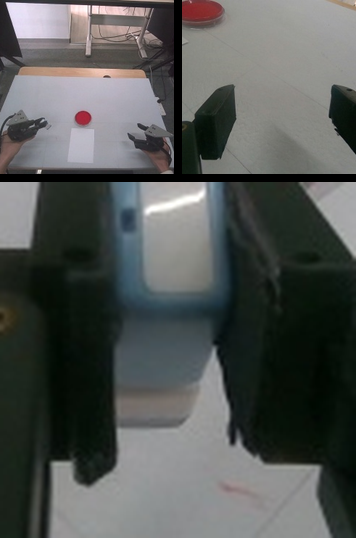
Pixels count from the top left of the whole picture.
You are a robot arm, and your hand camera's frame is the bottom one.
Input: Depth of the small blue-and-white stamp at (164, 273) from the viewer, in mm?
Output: Looks like 100 mm.
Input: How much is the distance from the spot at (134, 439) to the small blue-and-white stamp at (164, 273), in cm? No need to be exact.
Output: About 11 cm, straight-line.
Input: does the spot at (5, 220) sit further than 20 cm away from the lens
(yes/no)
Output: Yes
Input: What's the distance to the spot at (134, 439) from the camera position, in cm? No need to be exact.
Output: About 20 cm.
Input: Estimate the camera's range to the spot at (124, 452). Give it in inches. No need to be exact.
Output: It's roughly 8 in from the lens.
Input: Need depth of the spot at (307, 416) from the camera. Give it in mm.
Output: 94 mm from the camera.
